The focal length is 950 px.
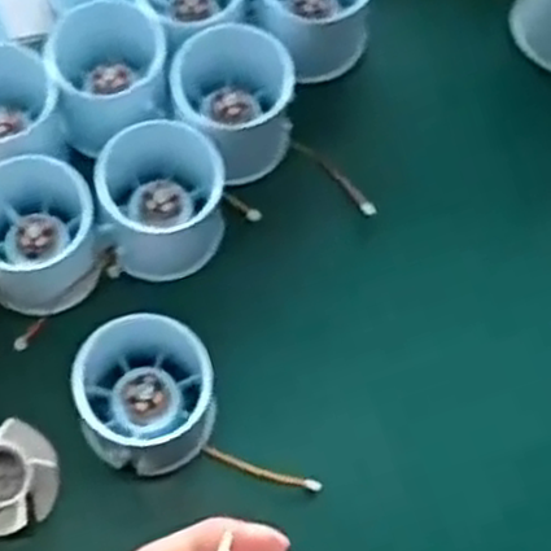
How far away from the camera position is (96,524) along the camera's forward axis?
396 mm

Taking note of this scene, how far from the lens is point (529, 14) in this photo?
0.476 m

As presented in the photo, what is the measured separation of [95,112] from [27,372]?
4.71 inches

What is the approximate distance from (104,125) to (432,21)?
0.186 meters

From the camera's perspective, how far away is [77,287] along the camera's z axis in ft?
1.355

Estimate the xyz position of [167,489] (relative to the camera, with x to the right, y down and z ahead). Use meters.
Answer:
(-0.046, 0.090, 0.401)

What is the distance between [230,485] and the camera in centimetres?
40.5

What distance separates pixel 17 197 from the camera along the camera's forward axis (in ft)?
1.367

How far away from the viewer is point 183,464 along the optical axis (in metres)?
0.398

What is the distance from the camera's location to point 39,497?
0.383m

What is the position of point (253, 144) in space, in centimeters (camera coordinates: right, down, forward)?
(-1.1, -5.9, 43.4)

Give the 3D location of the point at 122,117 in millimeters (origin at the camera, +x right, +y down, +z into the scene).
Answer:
(-68, -70, 419)

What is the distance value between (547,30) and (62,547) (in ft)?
1.066

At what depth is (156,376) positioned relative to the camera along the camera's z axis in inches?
15.21

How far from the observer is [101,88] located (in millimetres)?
428
